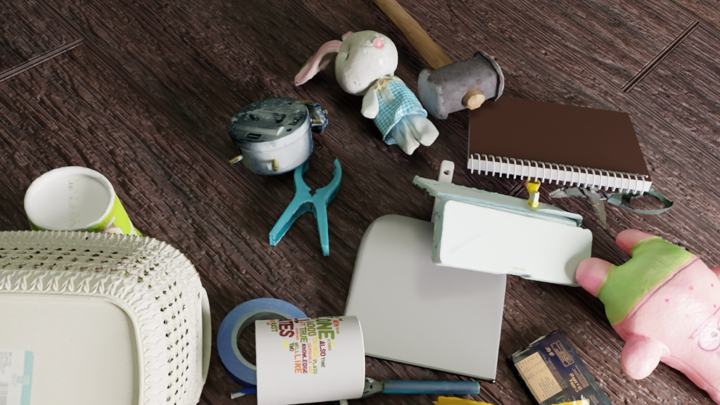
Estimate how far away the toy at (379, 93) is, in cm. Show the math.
Opposite edges: (313, 54), (439, 135)
Physical size ≈ 17.7 cm
Size in the image = √((439 - 313)² + (135 - 54)²) = 150 px
Focal length ≈ 670 px
Depth = focal length · physical size / size in the image = 670 · 17.7 / 150 = 79.1 cm
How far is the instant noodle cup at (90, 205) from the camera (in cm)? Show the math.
Opposite edges: (23, 208), (127, 213)
Physical size ≈ 9.6 cm
Size in the image = √((127 - 23)² + (213 - 208)²) = 104 px
Depth = focal length · physical size / size in the image = 670 · 9.6 / 104 = 61.8 cm
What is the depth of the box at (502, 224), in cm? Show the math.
Opposite edges: (415, 177), (575, 284)
Physical size ≈ 21.0 cm
Size in the image = √((575 - 415)² + (284 - 177)²) = 192 px
Depth = focal length · physical size / size in the image = 670 · 21.0 / 192 = 73.3 cm
